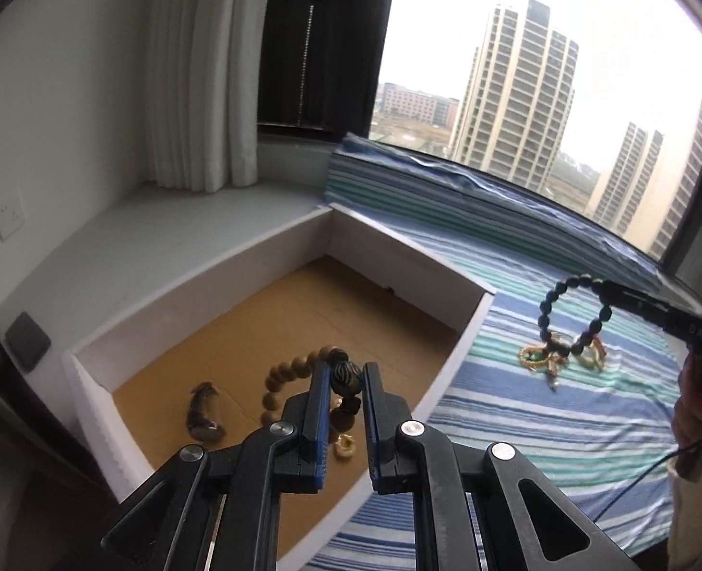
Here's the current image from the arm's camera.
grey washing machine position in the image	Grey washing machine not found.
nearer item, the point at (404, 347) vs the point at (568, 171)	point at (404, 347)
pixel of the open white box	(416, 270)
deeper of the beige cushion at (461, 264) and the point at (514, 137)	No beige cushion in view.
